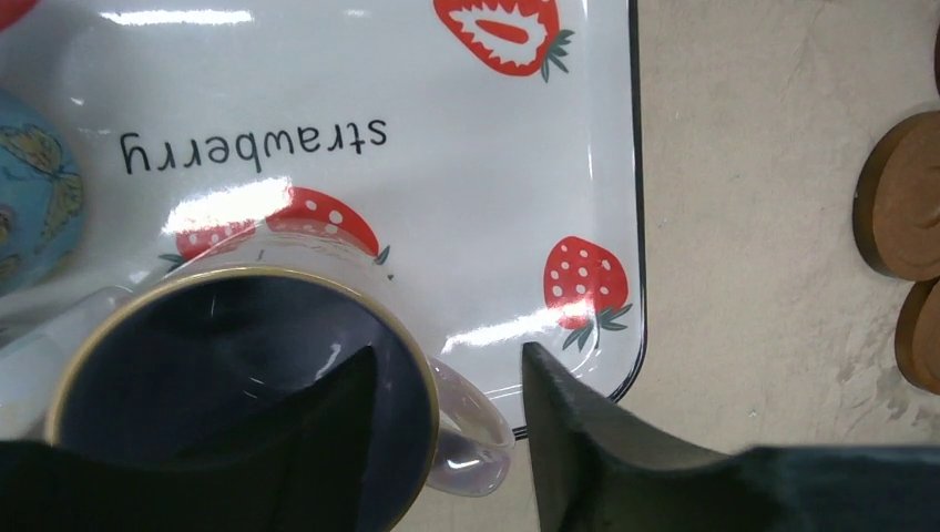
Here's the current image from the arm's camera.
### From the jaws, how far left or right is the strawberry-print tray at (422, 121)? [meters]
Left 0.017m.

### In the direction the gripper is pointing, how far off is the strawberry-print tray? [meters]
0.117m.

